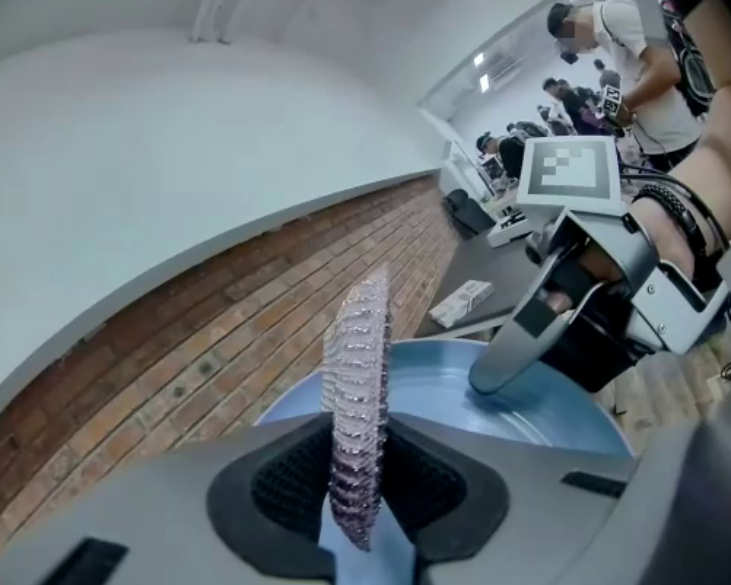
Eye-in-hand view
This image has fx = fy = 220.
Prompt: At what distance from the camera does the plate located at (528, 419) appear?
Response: 12.0 cm.

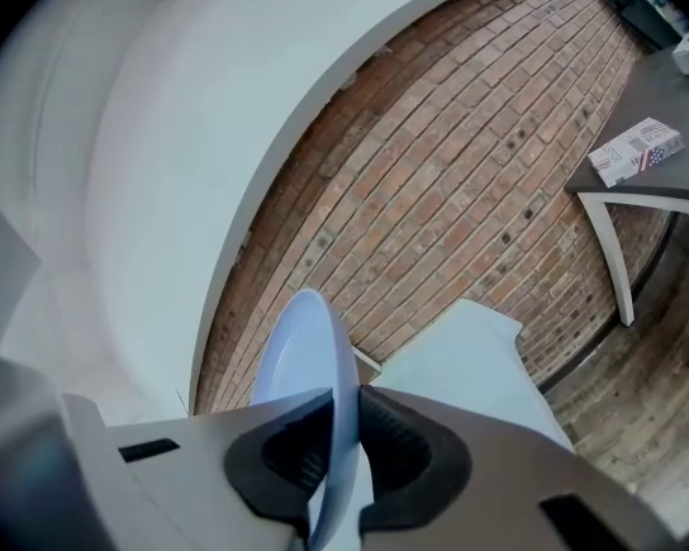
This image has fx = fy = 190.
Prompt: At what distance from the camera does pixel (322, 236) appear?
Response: 59.4 cm.

